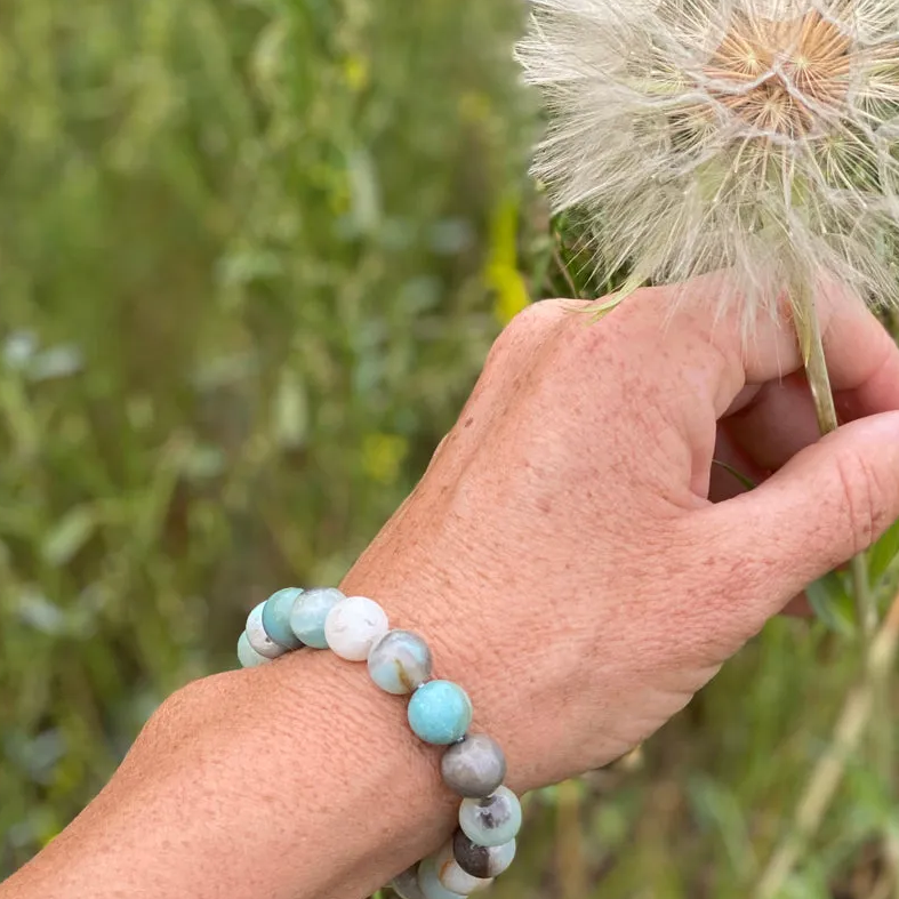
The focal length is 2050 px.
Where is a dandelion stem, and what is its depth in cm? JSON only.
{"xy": [828, 424], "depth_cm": 42.5}
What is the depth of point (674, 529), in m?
0.406
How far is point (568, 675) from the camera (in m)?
0.403
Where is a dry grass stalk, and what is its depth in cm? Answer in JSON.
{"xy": [895, 623], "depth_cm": 56.4}
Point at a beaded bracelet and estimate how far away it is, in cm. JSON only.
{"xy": [423, 717], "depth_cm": 38.4}
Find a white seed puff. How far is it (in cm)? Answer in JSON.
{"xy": [787, 57], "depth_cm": 38.2}
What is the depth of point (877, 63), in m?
0.384
